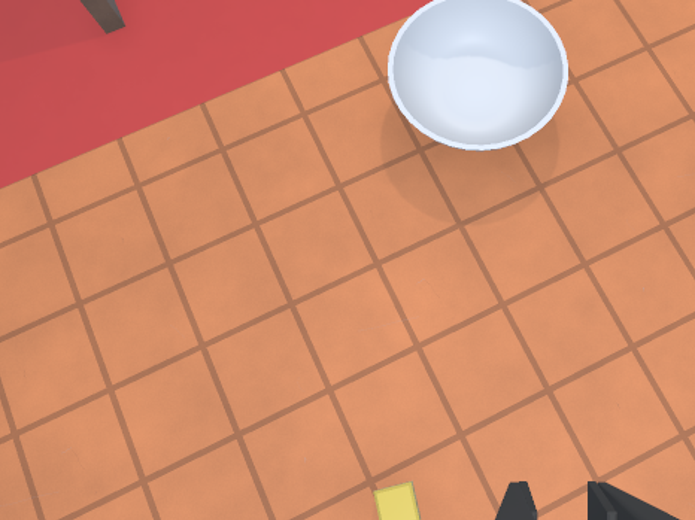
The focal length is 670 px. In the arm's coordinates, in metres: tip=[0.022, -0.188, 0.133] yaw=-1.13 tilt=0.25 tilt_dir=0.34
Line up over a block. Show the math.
Block: at (397, 505)
Where the gripper would land: (494, 480)
Offset right in the picture ~ -0.047 m
Offset up in the picture ~ -0.011 m
Picture right, in the arm's axes = (cos(yaw), sin(yaw)) = (cos(-1.13), sin(-1.13)) = (0.427, -0.904)
Picture up, in the arm's axes = (-sin(yaw), cos(yaw)) = (0.904, 0.427)
Move = offset right * picture right + offset up * picture up = -0.047 * (0.427, -0.904) + (-0.011) * (0.904, 0.427) = (-0.030, 0.038) m
New position = tip + move = (0.022, -0.188) + (-0.030, 0.038) = (-0.008, -0.150) m
Length of the move = sqrt((-0.030)**2 + 0.038**2) = 0.048 m
Lined up to begin with (within 0.02 m)? 0.048 >= 0.02, so no
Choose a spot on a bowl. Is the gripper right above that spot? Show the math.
Bowl: at (477, 72)
Where the gripper would land: (494, 480)
Offset right in the picture ~ -0.006 m
Offset up in the picture ~ 0.228 m
Picture right, in the arm's axes = (cos(yaw), sin(yaw)) = (cos(-1.13), sin(-1.13)) = (0.427, -0.904)
Picture up, in the arm's axes = (-sin(yaw), cos(yaw)) = (0.904, 0.427)
Move = offset right * picture right + offset up * picture up = -0.006 * (0.427, -0.904) + 0.228 * (0.904, 0.427) = (0.204, 0.103) m
New position = tip + move = (0.022, -0.188) + (0.204, 0.103) = (0.226, -0.085) m
Length of the move = sqrt(0.204**2 + 0.103**2) = 0.229 m
Lined up (within 0.02 m)? 0.229 >= 0.02, so no
